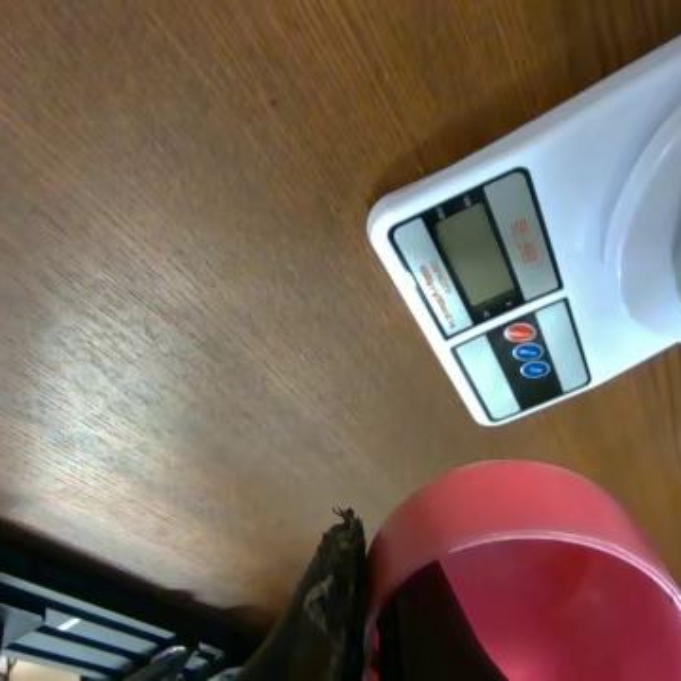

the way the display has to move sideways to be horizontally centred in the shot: left.
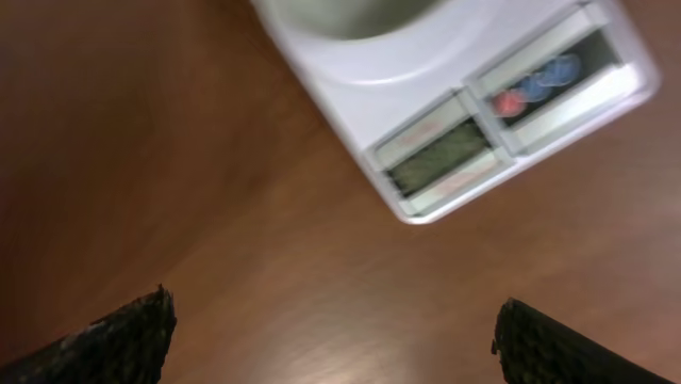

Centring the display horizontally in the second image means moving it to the left.
